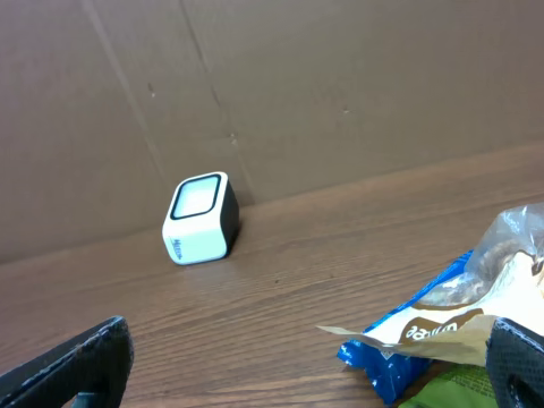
Left or right of the gripper: the blue packet? -> Right, I think.
What is the forward (approach-axis) distance from the jaw tips to the blue packet? -> I'd say 10.9 cm.
